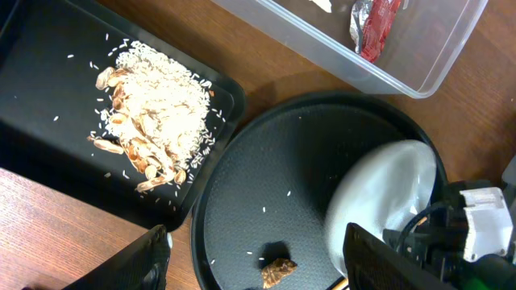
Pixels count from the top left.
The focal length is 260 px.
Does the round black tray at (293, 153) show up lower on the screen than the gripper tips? no
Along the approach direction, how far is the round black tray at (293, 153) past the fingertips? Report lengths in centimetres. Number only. 23.2
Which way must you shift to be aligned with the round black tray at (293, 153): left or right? right
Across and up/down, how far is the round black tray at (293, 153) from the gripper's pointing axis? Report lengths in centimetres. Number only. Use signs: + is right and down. (4.5, 8.7)
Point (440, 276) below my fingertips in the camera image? yes
